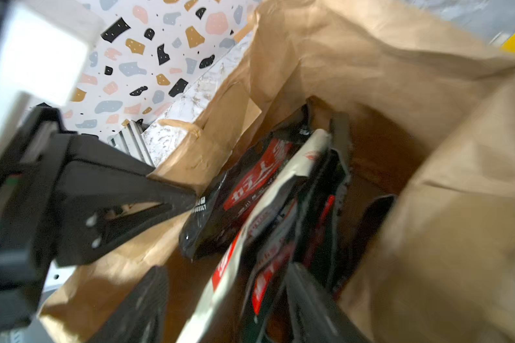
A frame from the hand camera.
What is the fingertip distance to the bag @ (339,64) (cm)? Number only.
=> 14.6
